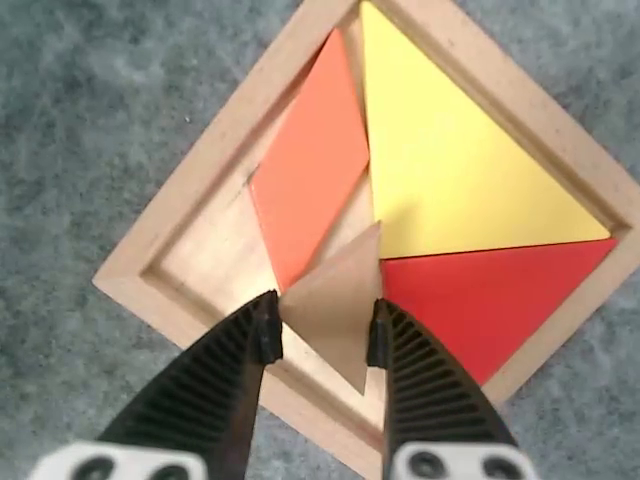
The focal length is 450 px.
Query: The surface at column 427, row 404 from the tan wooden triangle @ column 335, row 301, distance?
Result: 3.7 cm
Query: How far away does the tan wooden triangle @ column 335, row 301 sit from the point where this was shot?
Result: 11.6 cm
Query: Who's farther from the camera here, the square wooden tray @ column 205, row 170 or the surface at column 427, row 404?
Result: the square wooden tray @ column 205, row 170
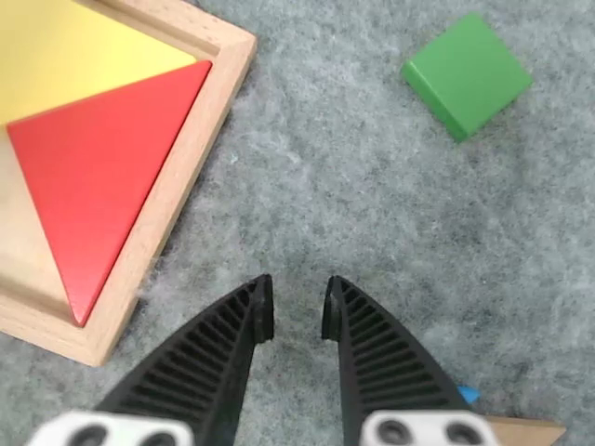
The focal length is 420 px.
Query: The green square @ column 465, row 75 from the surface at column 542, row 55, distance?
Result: 4.2 cm
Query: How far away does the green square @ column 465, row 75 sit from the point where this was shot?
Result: 15.5 cm
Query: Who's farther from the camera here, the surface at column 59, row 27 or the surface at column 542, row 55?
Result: the surface at column 542, row 55
